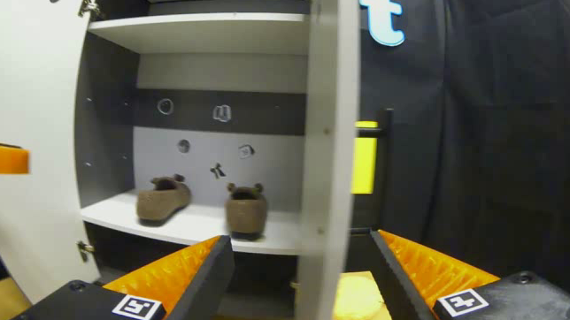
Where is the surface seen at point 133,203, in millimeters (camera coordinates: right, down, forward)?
(-368, 137, 619)

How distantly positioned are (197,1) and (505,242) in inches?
52.63

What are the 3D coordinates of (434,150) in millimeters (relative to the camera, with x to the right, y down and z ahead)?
(572, -20, 988)

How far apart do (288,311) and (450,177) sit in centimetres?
82.7

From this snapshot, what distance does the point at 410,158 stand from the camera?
992mm

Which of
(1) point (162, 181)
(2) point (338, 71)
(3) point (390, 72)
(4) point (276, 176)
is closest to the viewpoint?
(2) point (338, 71)

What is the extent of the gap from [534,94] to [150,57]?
120.5 cm

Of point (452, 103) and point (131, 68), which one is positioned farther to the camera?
point (452, 103)

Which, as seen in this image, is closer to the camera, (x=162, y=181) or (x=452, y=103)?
(x=162, y=181)

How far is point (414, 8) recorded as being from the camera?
0.92 metres

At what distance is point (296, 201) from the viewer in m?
0.74

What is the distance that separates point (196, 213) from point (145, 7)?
667mm

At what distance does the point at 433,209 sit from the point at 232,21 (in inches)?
40.94

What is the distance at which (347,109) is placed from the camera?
184 mm

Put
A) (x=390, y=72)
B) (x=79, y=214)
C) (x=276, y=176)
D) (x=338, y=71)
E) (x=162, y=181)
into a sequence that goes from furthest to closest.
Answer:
(x=390, y=72), (x=276, y=176), (x=162, y=181), (x=79, y=214), (x=338, y=71)

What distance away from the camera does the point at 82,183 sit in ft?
1.68

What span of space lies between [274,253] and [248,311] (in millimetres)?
203

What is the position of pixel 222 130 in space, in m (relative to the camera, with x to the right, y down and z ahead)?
(-0.162, -0.084, 0.719)

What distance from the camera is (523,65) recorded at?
0.65 metres

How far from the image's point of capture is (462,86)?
911 mm

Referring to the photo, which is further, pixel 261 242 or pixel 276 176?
pixel 276 176

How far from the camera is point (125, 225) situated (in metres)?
0.48

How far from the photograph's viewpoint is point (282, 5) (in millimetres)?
659
